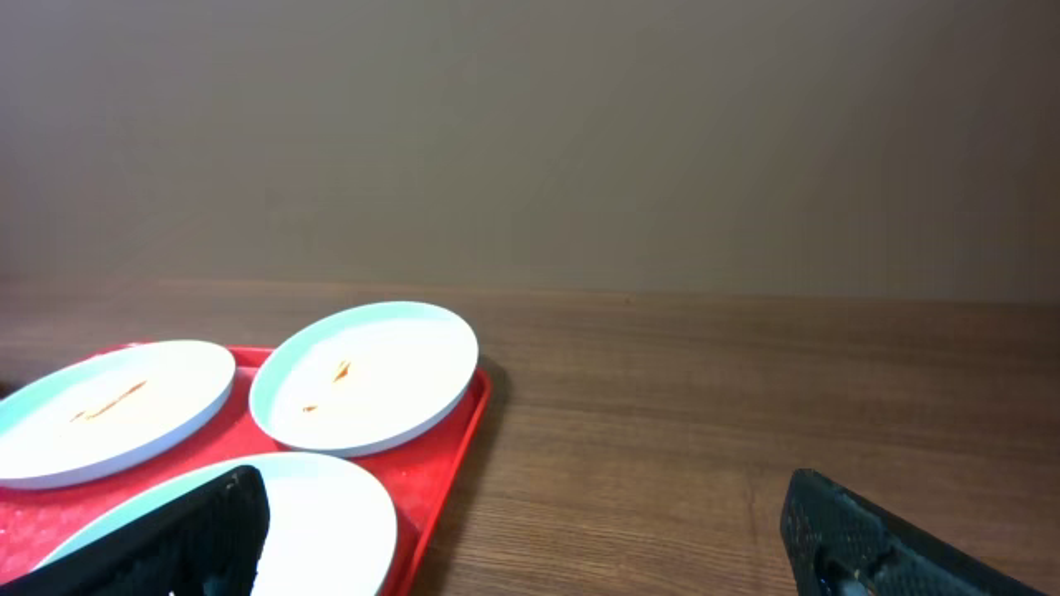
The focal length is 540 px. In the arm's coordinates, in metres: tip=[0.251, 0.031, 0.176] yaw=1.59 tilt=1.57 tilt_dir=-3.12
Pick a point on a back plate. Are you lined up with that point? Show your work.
Back plate: at (365, 376)
Going straight down, the gripper lands: below the picture
Gap right in the picture ≈ -0.146 m
Gap up in the picture ≈ 0.310 m
Picture right, in the arm's axes = (cos(yaw), sin(yaw)) = (cos(1.59), sin(1.59)) = (-0.019, 1.000)
Picture up, in the arm's axes = (-sin(yaw), cos(yaw)) = (-1.000, -0.019)
Move = gap right · picture right + gap up · picture up = -0.146 · (-0.019, 1.000) + 0.310 · (-1.000, -0.019) = (-0.307, -0.152) m
Target = tip + move = (0.251, 0.031) + (-0.307, -0.152) = (-0.056, -0.121) m
Distance to move = √((-0.307)² + (-0.152)²) = 0.343 m
Lined up (within 0.02 m)? 0.343 ≥ 0.02, so no
